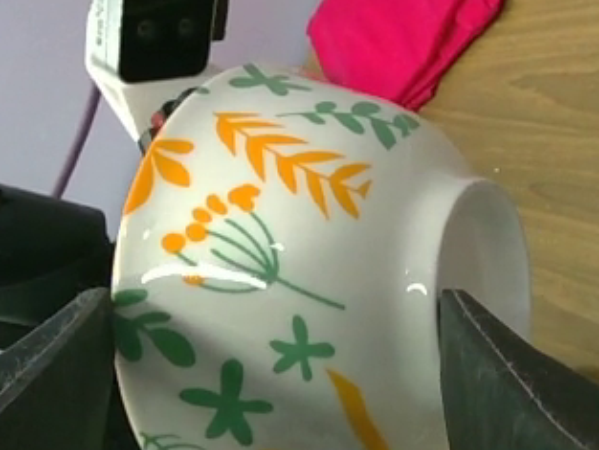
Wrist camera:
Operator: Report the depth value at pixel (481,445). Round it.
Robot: 11 centimeters.
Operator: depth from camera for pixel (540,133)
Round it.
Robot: 51 centimeters.
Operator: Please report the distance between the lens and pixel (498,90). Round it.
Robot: 55 centimeters.
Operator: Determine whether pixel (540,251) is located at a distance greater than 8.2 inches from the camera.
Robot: Yes.
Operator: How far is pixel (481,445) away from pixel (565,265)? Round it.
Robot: 38 centimeters.
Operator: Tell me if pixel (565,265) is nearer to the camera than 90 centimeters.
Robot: Yes.
